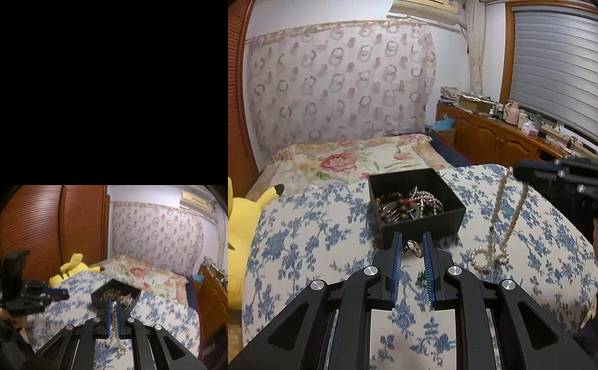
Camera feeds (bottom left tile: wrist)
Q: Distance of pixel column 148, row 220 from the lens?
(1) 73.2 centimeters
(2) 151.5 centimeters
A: (2)
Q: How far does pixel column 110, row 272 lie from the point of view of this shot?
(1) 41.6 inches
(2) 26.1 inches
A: (1)
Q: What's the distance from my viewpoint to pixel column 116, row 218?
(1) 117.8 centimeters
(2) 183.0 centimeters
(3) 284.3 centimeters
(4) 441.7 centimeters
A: (2)
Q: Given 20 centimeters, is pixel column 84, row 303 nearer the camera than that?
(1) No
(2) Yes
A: (1)
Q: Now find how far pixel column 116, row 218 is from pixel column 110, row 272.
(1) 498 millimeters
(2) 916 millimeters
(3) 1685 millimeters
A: (3)
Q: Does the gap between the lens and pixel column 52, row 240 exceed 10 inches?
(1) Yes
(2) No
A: (1)
